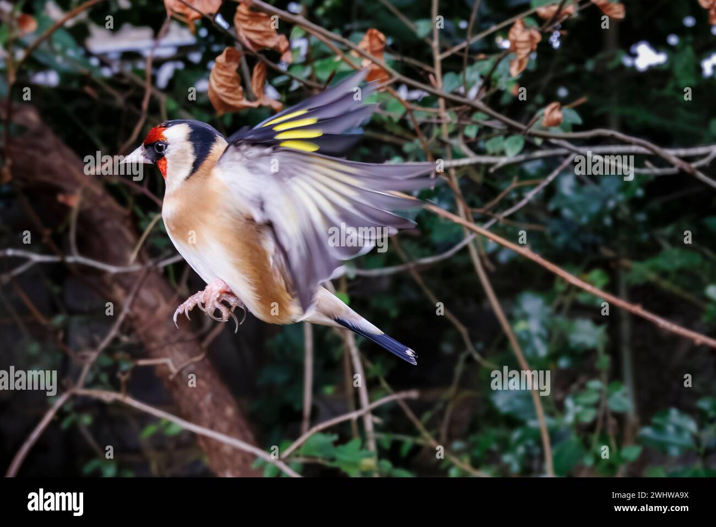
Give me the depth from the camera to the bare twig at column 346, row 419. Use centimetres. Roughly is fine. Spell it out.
forty-nine centimetres
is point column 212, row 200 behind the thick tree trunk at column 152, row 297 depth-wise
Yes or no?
no
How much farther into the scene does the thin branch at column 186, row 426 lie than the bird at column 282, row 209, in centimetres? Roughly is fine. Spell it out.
sixteen centimetres
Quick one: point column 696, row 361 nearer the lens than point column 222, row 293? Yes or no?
no
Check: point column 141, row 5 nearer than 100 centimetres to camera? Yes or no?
yes
